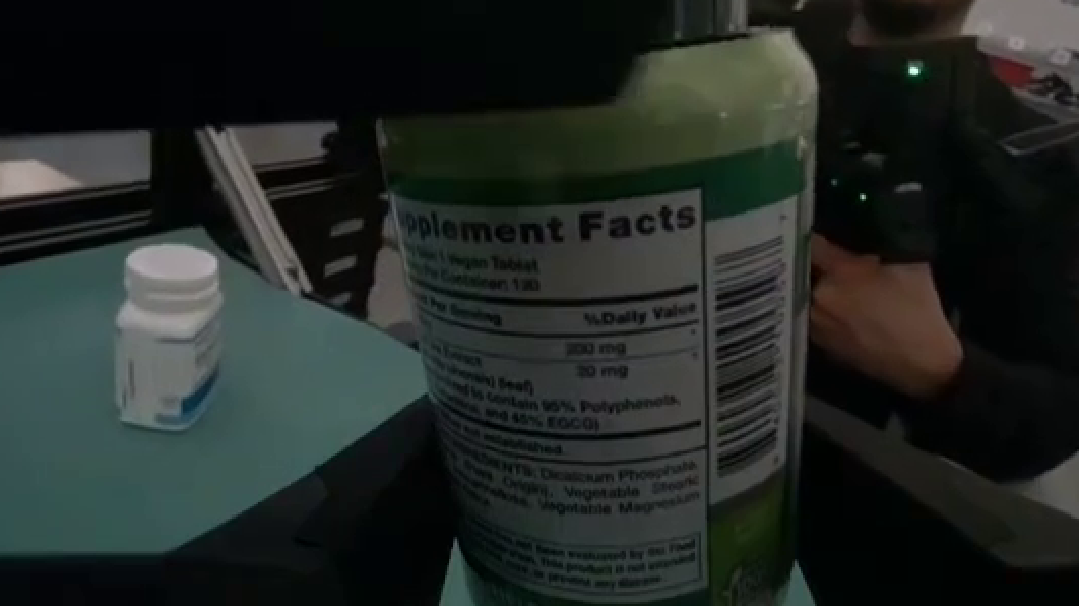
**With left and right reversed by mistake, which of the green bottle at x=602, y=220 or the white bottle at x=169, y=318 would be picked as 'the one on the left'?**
the green bottle

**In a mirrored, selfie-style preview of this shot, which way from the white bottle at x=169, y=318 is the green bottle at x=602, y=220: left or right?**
left

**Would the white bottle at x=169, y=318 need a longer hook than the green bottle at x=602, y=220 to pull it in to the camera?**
yes

